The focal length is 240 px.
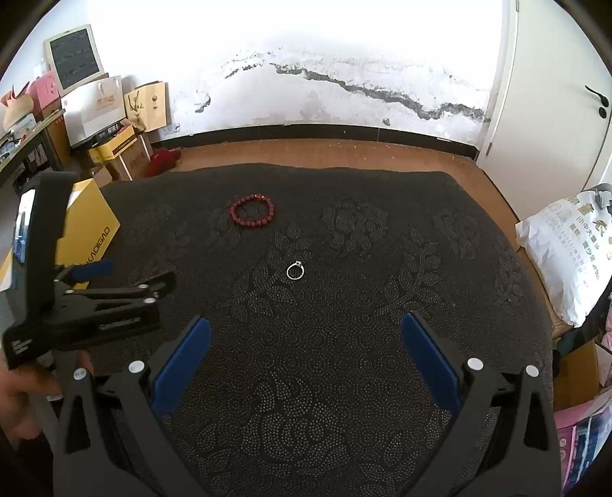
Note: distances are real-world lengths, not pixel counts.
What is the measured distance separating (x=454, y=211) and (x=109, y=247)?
0.573m

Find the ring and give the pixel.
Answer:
(295, 271)

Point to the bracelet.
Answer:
(252,210)

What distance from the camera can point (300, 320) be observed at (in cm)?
22.2

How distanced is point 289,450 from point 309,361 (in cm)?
8.7

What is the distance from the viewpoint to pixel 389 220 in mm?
308

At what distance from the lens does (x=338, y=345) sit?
0.206 m

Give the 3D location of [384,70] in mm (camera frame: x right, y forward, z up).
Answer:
(458, 1034, 1069)

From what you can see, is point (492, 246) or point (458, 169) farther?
point (458, 169)

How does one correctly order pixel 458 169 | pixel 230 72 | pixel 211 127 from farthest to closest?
pixel 211 127
pixel 458 169
pixel 230 72

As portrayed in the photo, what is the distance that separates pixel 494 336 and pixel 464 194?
272 millimetres

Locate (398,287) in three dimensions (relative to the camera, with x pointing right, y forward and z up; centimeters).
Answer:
(10.0, 24.2, -4.1)

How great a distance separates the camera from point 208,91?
1.153 metres

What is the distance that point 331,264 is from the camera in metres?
0.264

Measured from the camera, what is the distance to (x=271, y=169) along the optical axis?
39.3 centimetres

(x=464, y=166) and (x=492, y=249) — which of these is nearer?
(x=492, y=249)

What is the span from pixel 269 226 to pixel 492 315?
0.310 meters

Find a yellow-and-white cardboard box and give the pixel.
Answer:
(90, 229)

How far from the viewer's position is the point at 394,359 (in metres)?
0.193

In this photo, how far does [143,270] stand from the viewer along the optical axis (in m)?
0.259
